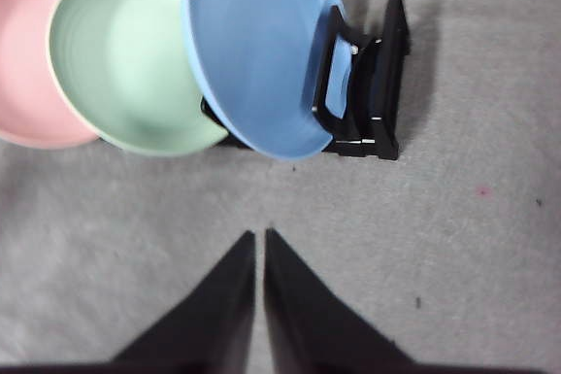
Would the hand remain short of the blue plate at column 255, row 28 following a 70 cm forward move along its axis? nope
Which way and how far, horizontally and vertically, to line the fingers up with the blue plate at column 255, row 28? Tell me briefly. About 0.2 cm to the left and 2.6 cm up.
